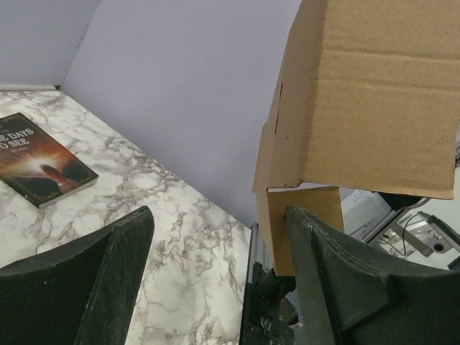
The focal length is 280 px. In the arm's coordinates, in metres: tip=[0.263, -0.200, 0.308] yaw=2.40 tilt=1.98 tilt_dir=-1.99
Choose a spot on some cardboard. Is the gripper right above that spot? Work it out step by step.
Cardboard: pixel (363, 116)
Going straight down, the gripper lands at: (219, 211)
Error right in the image ≈ 0.017 m
Error up in the image ≈ -0.021 m, ignoring height (the point only appears above the landing spot because of the viewpoint)
Image right, in the arm's axes = (cos(yaw), sin(yaw)) = (cos(2.40), sin(2.40)) = (-0.737, 0.675)
Image up, in the arm's axes = (-sin(yaw), cos(yaw)) = (-0.675, -0.737)
Move = error right × image right + error up × image up = 0.017 × (-0.737, 0.675) + (-0.021) × (-0.675, -0.737) = (0.002, 0.027) m
New position = tip + move = (0.263, -0.200) + (0.002, 0.027) = (0.265, -0.173) m
Length of the move = √(0.002² + 0.027²) = 0.027 m
Lined up (within 0.02 m)? 0.027 ≥ 0.02, so no
